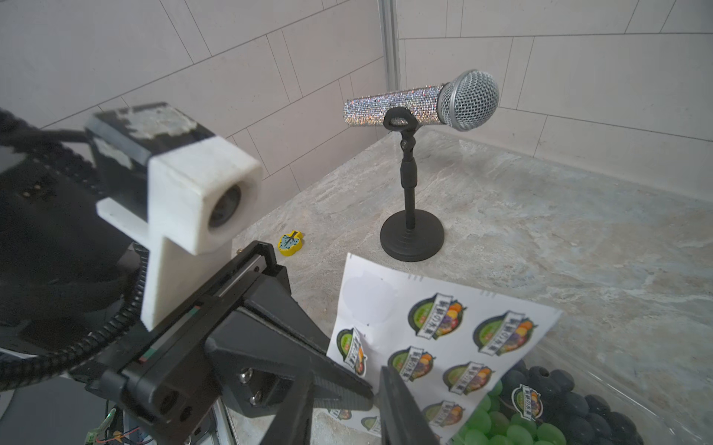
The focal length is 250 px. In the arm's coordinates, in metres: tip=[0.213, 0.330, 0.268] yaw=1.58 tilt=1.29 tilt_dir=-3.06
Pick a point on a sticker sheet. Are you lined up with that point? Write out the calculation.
Sticker sheet: at (385, 301)
Spot straight below the gripper: (361, 402)
Gap right in the image ≈ 0.018 m
Gap up in the image ≈ 0.021 m
Image right, in the arm's axes = (cos(yaw), sin(yaw)) = (cos(1.58), sin(1.58)) = (-0.009, 1.000)
Image up, in the arm's axes = (-sin(yaw), cos(yaw)) = (-1.000, -0.009)
Move = gap right · image right + gap up · image up = 0.018 · (-0.009, 1.000) + 0.021 · (-1.000, -0.009) = (-0.021, 0.018) m
New position = tip + move = (0.213, 0.330) + (-0.021, 0.018) = (0.192, 0.348) m
Length of the move = √((-0.021)² + 0.018²) = 0.028 m
Lined up (within 0.02 m)? 0.028 ≥ 0.02, so no
